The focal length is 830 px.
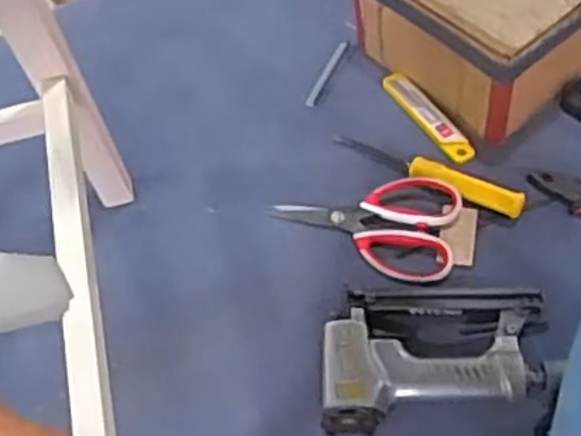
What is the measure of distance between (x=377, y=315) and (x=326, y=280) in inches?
2.67

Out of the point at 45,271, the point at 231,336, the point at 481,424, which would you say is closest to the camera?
the point at 45,271

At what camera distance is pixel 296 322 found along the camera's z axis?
78.5cm

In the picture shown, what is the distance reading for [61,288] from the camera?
11.09 inches

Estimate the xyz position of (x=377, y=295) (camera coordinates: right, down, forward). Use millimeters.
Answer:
(79, 70, 761)

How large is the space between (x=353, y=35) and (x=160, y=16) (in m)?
0.24

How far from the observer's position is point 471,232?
0.81 m

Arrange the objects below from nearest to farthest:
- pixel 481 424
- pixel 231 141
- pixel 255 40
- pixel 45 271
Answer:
pixel 45 271 → pixel 481 424 → pixel 231 141 → pixel 255 40

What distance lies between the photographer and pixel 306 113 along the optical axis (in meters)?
0.91

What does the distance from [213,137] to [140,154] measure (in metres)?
0.08

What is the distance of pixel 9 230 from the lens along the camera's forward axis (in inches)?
33.52

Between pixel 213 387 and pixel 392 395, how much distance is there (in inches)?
6.45

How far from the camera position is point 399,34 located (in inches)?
36.31

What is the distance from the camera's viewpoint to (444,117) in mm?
884

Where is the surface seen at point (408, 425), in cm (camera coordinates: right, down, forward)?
(10.0, 17.6, 71.6)

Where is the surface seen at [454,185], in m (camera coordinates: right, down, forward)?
(0.162, -0.032, 0.819)

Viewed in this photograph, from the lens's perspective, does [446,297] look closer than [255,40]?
Yes

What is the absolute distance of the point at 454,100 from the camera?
0.90 meters

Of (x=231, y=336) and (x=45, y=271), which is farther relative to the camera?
(x=231, y=336)

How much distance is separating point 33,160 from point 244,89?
24.4cm

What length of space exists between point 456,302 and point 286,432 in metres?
0.19

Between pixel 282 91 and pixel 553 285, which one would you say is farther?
pixel 282 91

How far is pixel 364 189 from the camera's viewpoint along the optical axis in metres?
0.85
